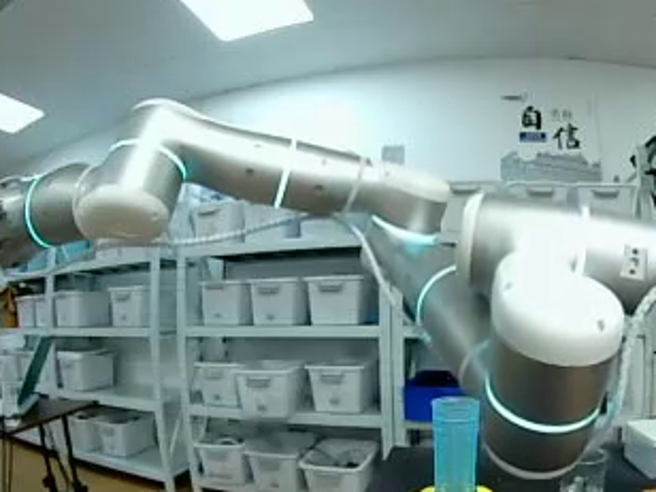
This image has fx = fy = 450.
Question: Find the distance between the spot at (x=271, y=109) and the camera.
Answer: 3.02 m

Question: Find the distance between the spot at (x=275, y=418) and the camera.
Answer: 2.01 m

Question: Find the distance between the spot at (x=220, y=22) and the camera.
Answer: 2.32 m

